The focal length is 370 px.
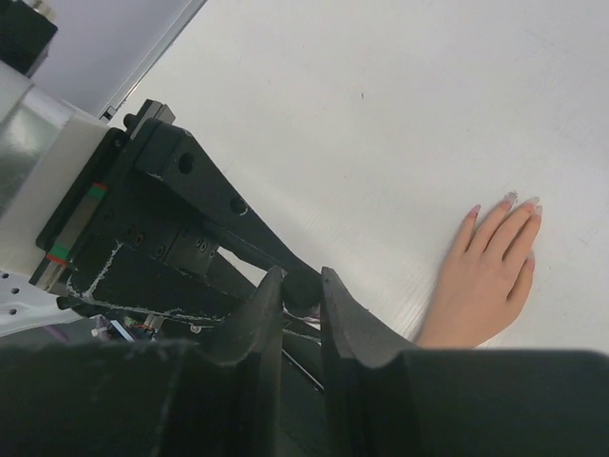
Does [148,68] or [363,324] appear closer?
[363,324]

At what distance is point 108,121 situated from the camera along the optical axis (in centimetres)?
56.1

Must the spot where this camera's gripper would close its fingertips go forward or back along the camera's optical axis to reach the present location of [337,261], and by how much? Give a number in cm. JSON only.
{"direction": "forward", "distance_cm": 29.3}

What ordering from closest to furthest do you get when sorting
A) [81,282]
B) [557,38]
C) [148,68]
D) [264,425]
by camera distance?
[264,425]
[81,282]
[557,38]
[148,68]

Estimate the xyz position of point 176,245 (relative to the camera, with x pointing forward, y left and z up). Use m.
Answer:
(0.169, 0.059, -0.005)

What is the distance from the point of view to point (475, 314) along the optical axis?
368mm

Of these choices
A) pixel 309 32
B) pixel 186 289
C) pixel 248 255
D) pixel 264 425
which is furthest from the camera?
pixel 309 32

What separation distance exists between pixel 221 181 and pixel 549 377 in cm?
13.8

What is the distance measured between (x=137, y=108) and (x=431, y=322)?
50.0 cm

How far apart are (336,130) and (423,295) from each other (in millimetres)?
227

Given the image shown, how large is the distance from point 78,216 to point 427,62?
456mm

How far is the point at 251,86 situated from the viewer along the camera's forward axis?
510 mm

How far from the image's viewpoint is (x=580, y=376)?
32 mm

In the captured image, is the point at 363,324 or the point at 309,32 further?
the point at 309,32

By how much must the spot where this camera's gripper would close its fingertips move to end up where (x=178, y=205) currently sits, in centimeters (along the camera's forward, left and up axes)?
(1.2, 5.4, 3.0)

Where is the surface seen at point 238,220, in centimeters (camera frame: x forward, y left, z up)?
(16.4, 3.0, 0.6)

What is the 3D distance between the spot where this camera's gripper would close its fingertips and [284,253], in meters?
0.032

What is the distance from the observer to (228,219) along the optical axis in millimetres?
160

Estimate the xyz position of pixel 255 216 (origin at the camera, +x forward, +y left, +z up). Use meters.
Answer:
(0.169, 0.023, 0.008)

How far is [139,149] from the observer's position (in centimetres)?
13.3

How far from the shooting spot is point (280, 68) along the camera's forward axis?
50.5cm

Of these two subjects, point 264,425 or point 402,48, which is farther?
point 402,48

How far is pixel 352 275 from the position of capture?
0.435 metres

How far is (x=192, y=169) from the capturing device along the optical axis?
0.141 metres

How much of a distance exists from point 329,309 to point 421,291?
340mm

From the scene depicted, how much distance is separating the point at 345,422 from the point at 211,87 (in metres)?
0.538

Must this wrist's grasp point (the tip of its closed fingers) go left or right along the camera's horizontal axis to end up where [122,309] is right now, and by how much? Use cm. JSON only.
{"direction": "left", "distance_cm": 6.6}
